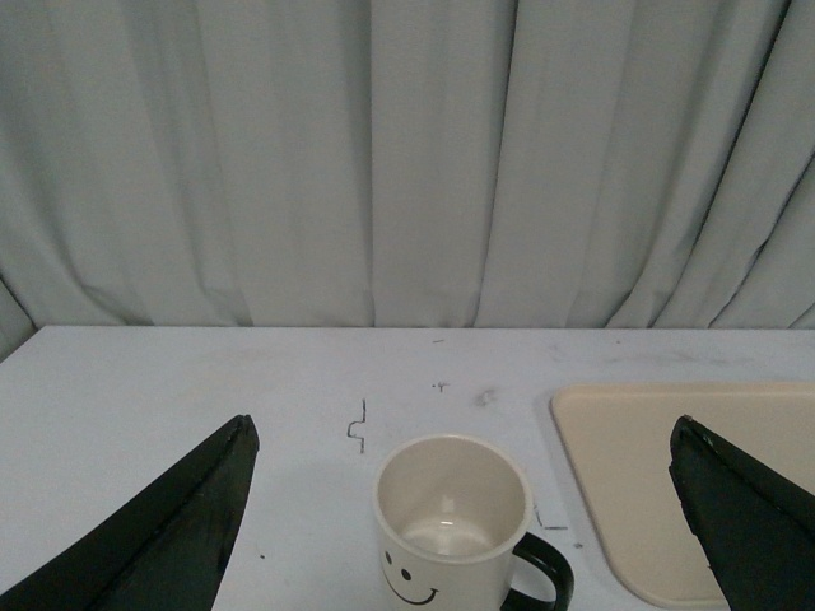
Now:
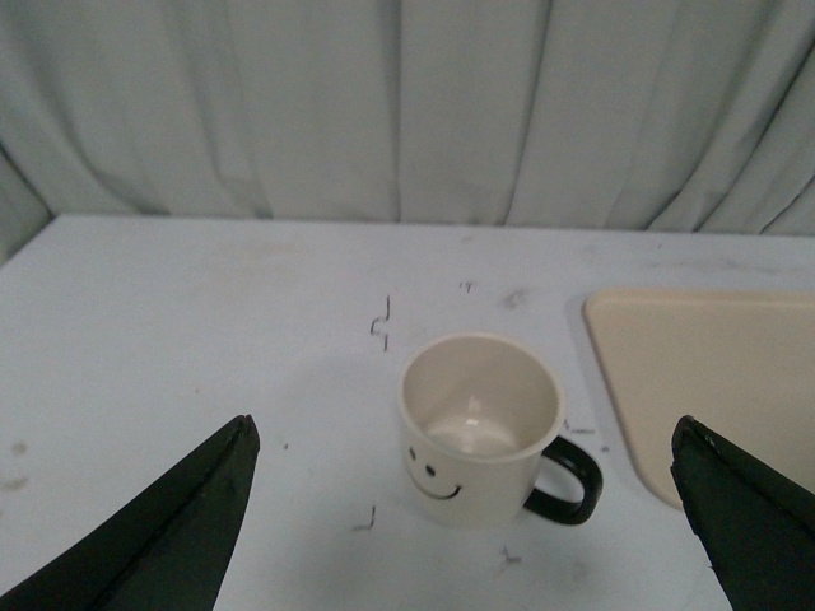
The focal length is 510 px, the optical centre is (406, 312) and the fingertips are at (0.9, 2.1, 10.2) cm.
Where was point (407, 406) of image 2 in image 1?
[383, 509]
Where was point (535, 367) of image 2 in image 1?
[504, 465]
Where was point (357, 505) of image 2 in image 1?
out of view
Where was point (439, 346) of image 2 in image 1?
[413, 448]
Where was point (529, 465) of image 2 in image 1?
[502, 564]
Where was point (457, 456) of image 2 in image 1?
[433, 558]
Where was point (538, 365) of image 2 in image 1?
[506, 464]
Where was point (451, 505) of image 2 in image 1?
out of view
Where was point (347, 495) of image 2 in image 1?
[322, 606]
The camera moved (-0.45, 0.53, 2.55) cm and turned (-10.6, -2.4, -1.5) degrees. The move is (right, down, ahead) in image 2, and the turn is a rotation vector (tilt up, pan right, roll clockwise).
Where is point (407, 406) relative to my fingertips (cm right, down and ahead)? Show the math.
In image 1: (383, 509)
Lens distortion: small
Corrected for the turn = (383, 509) rotated by (10.6, 2.4, 1.5) degrees = (401, 406)
Parallax in x = 401 - 407 = -6 px, too small to triangulate
Depth by eye ~ 29.9 cm
Right of the camera = (x - centre x) * depth / focal length = (407 - 406) * 29.9 / 510 = 0.1 cm
Down from the camera = (y - centre y) * depth / focal length = (406 - 312) * 29.9 / 510 = 5.5 cm
From the fingertips = (right, down, depth) - fingertips = (0.1, 5.5, 29.9) - (0.9, 2.1, 10.2) = (-0.8, 3.4, 19.7) cm
Between the fingers? no
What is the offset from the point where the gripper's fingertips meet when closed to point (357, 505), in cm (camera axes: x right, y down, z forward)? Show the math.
In image 1: out of view, so can't triangulate
Depth by eye ~ 32.4 cm
Right of the camera = (x - centre x) * depth / focal length = (357 - 406) * 32.4 / 510 = -3.1 cm
Down from the camera = (y - centre y) * depth / focal length = (505 - 312) * 32.4 / 510 = 12.3 cm
From the fingertips = (right, down, depth) - fingertips = (-3.1, 12.3, 32.4) - (0.9, 2.1, 10.2) = (-4.0, 10.2, 22.2) cm
Between the fingers? no
